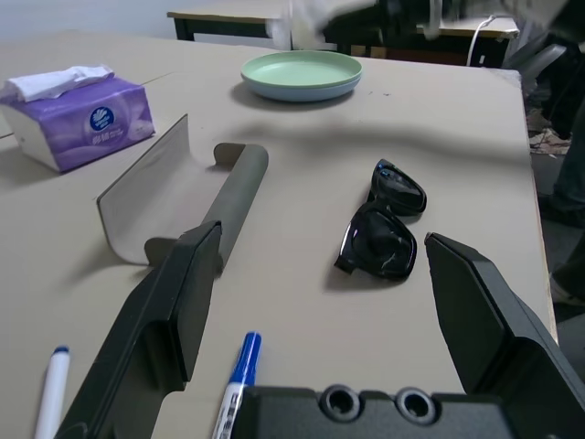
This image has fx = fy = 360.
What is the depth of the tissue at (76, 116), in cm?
38.4
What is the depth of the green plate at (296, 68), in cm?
58.0
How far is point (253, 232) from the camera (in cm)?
30.1
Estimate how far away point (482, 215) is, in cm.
31.6
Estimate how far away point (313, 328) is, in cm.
22.8
